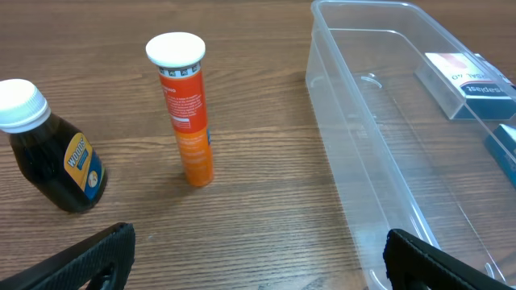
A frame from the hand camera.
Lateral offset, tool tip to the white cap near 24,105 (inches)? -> 5.5 in to the left
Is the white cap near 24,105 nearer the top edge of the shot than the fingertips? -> yes
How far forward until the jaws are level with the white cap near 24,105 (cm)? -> 8.0 cm
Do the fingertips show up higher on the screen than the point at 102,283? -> yes
